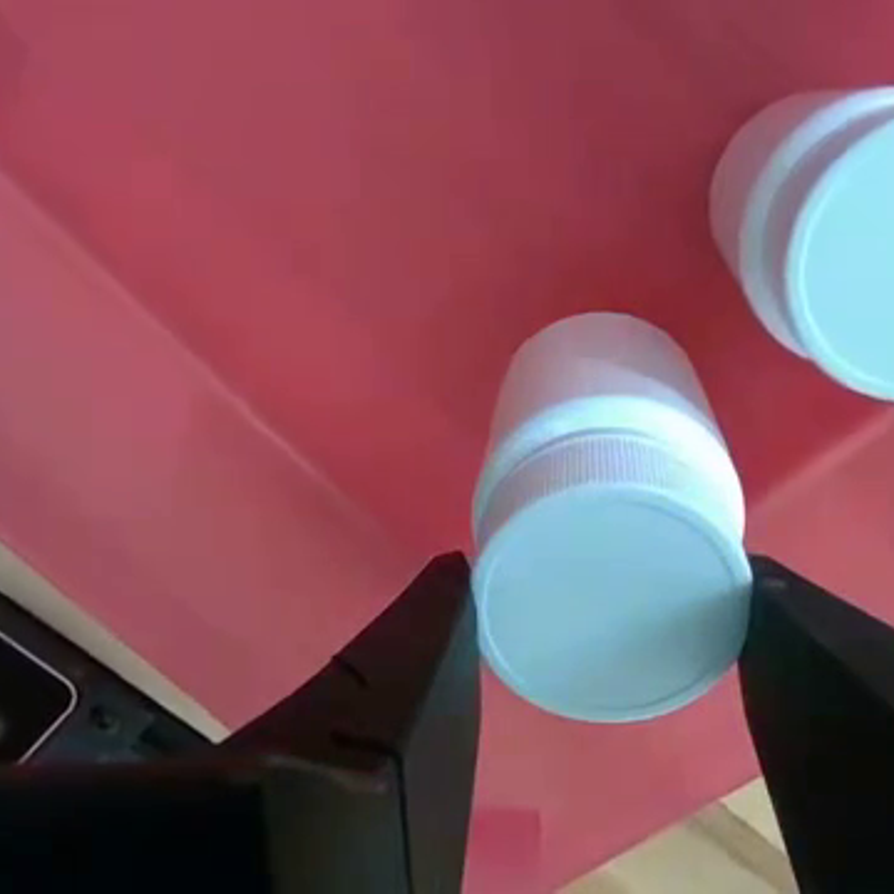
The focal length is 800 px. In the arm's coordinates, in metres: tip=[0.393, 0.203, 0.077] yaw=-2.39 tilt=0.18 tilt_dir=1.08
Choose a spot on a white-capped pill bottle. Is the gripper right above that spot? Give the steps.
White-capped pill bottle: pixel (604, 532)
Where the gripper would land: (619, 581)
Offset right in the picture: about -0.002 m
Offset up in the picture: about 0.013 m
Picture right, in the arm's axes = (cos(yaw), sin(yaw)) = (cos(-2.39), sin(-2.39)) = (-0.731, -0.683)
Picture up, in the arm's axes = (-sin(yaw), cos(yaw)) = (0.683, -0.731)
Move = offset right * picture right + offset up * picture up = -0.002 * (-0.731, -0.683) + 0.013 * (0.683, -0.731) = (0.010, -0.008) m
Target = tip + move = (0.393, 0.203) + (0.010, -0.008) = (0.403, 0.195) m
Distance to move = sqrt(0.010^2 + (-0.008)^2) = 0.013 m
Lined up (within 0.02 m)? 0.013 < 0.02, so yes
